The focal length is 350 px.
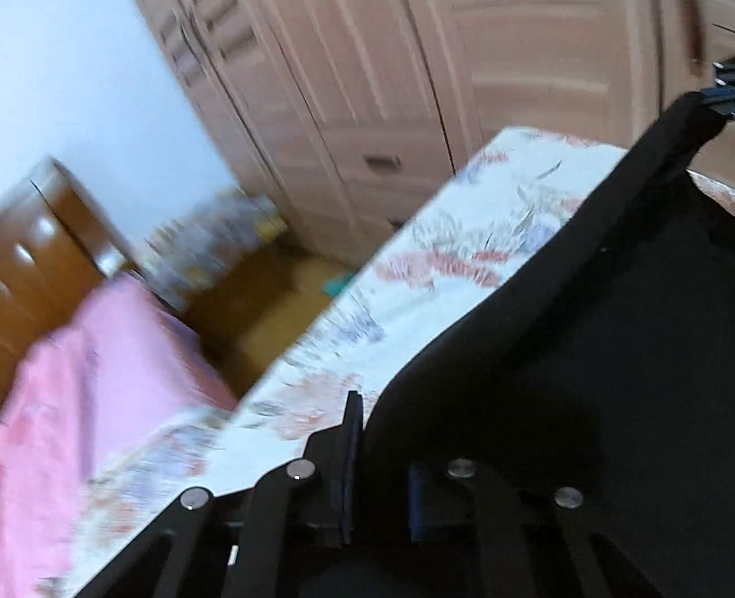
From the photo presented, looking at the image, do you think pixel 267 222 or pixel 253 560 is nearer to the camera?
pixel 253 560

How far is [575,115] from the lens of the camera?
42.4cm

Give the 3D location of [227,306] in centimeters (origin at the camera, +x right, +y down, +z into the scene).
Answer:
(-56.5, 2.7, 133.0)

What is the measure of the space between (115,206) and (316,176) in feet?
3.051

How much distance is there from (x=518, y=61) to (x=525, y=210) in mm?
285

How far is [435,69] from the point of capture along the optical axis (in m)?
0.532

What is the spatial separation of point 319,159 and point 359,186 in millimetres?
157

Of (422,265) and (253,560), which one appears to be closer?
(253,560)

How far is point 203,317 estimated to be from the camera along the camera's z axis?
4.135 feet

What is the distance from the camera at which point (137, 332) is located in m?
0.781

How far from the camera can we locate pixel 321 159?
99.0cm

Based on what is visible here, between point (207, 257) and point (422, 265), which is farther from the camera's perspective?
point (207, 257)

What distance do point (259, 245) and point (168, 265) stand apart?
0.373m

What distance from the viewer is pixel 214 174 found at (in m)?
1.477

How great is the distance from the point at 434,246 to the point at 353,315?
0.117m

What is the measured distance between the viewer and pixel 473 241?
0.362 metres

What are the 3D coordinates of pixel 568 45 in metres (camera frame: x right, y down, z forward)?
(0.283, -0.375, 0.342)

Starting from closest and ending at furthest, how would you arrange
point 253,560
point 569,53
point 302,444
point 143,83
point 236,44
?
point 253,560 → point 302,444 → point 569,53 → point 236,44 → point 143,83

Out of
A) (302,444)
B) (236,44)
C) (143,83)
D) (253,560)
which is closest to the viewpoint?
(253,560)

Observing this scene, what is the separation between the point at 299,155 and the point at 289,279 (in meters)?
0.614

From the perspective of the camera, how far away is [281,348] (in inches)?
51.88

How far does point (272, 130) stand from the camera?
3.373ft

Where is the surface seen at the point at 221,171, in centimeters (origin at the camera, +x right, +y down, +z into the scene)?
(-70.0, -61.5, 149.7)
